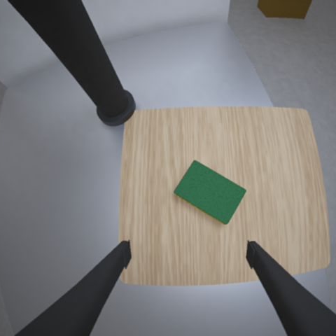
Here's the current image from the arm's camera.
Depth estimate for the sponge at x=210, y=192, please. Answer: 36.2 centimeters
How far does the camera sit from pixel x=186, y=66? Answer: 48.3 centimeters
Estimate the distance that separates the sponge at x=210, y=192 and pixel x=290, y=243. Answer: 19.0 centimeters
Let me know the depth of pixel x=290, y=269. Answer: 32.5 centimeters
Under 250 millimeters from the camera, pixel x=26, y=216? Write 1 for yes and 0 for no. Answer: 0
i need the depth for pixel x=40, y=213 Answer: 42.1 centimeters
